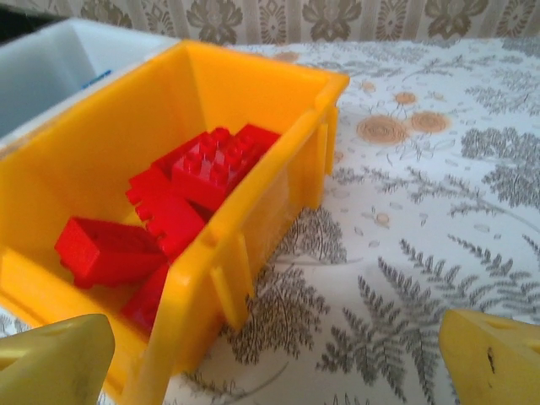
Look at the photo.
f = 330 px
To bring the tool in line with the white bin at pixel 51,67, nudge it left.
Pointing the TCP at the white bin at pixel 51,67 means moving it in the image up.
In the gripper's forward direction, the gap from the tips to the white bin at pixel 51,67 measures 20.9 cm.
